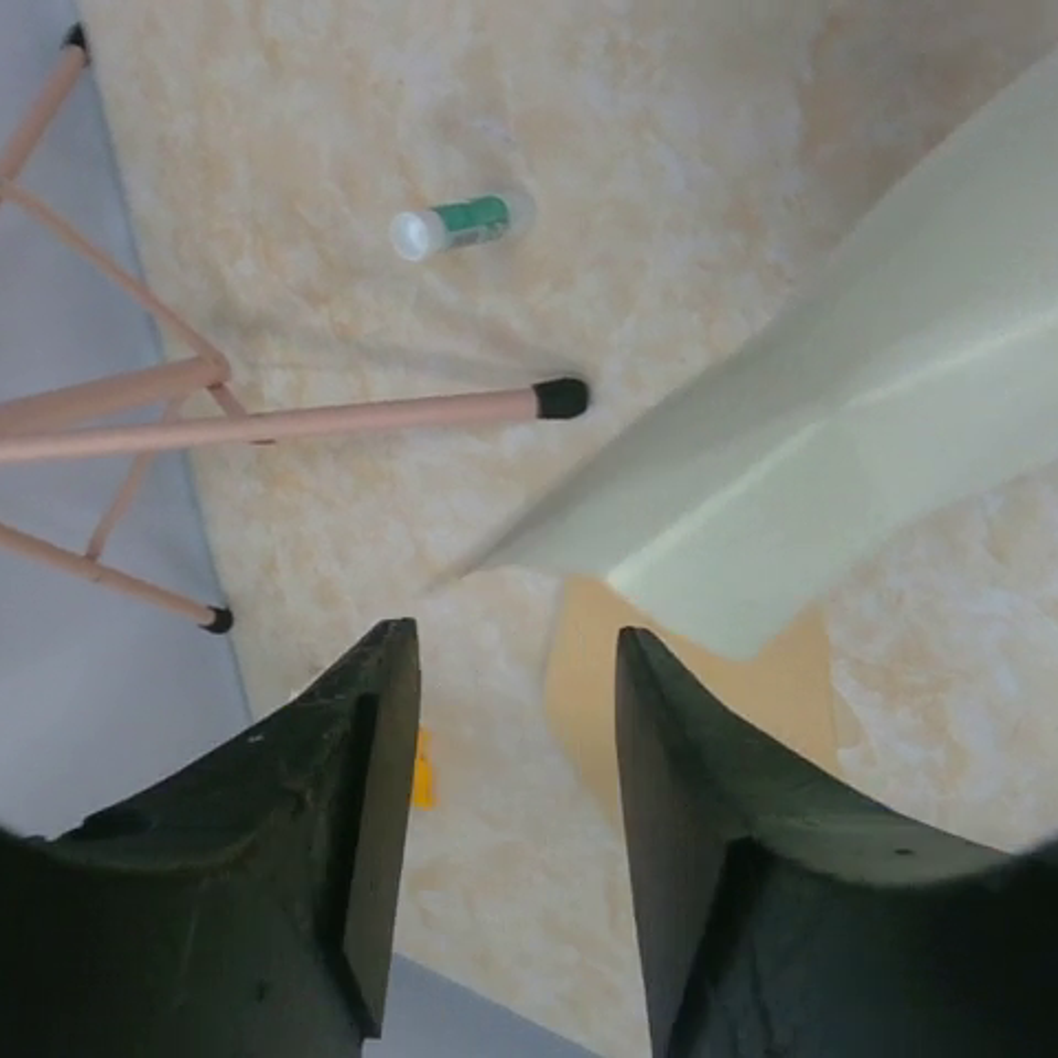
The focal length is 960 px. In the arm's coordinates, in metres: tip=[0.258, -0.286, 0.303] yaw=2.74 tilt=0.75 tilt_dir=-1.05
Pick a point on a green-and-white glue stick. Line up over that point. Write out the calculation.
Green-and-white glue stick: pixel (470, 221)
Spot straight below the gripper: (964, 316)
Error right in the picture ≈ -0.193 m
Error up in the picture ≈ 0.025 m
Picture right, in the arm's axes = (cos(yaw), sin(yaw)) = (cos(2.74), sin(2.74)) = (-0.920, 0.391)
Picture up, in the arm's axes = (-sin(yaw), cos(yaw)) = (-0.391, -0.920)
Move = error right × picture right + error up × picture up = -0.193 × (-0.920, 0.391) + 0.025 × (-0.391, -0.920) = (0.168, -0.098) m
Goal = tip + move = (0.258, -0.286) + (0.168, -0.098) = (0.426, -0.384) m
Distance to move = √(0.168² + (-0.098)²) = 0.194 m
Lined up before the move (within 0.02 m)? 0.194 ≥ 0.02, so no
